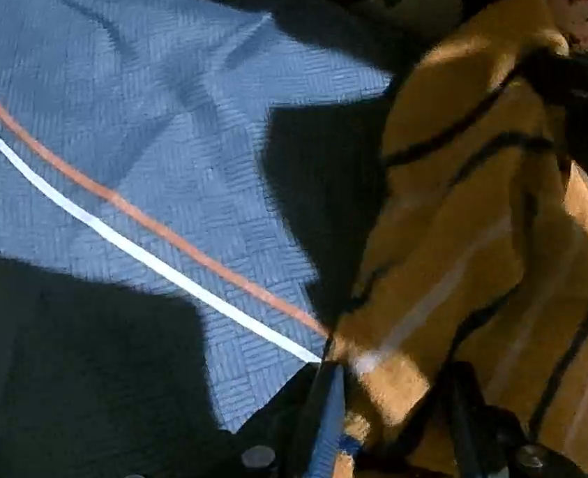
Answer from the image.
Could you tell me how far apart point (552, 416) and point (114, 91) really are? About 0.178 m
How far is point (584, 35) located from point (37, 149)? About 0.209 m
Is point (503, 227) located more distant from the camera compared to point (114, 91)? No
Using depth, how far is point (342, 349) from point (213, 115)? About 0.083 m
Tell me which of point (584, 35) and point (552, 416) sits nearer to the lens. Point (552, 416)
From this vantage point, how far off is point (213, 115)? About 0.135 m
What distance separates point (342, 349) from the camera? About 0.113 m
